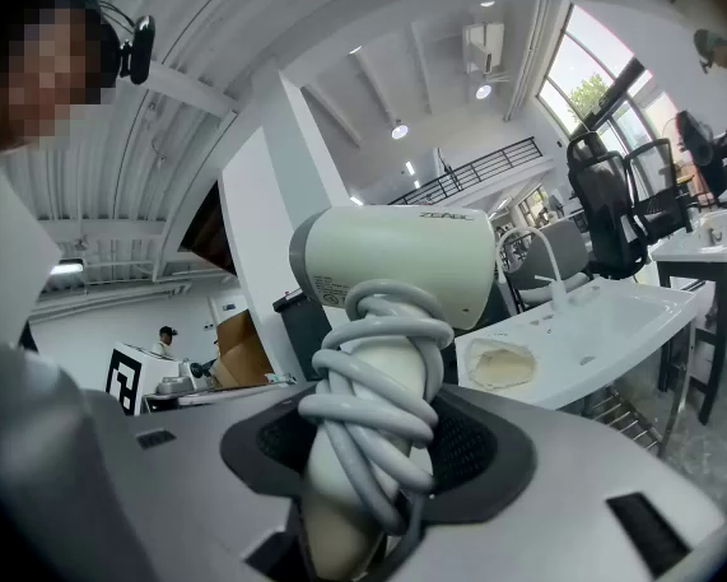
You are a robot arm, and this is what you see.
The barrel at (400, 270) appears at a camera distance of 9.9 cm.
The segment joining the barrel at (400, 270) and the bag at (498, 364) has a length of 58.8 cm.
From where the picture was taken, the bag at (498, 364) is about 47.9 cm away.
